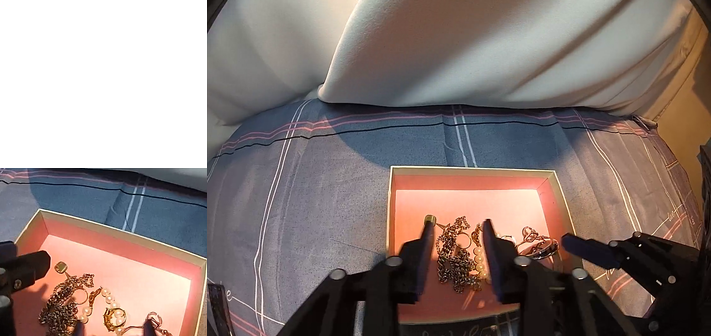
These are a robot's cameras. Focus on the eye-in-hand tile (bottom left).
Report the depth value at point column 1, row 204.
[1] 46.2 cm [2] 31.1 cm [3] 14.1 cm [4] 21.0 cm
2
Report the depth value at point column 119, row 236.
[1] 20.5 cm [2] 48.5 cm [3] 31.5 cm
1
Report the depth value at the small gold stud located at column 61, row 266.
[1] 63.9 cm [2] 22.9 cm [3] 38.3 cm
2
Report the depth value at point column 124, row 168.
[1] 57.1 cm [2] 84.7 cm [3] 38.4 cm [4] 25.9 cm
4
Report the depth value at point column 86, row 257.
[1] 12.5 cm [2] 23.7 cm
2
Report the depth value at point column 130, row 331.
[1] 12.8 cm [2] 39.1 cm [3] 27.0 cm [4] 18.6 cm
4
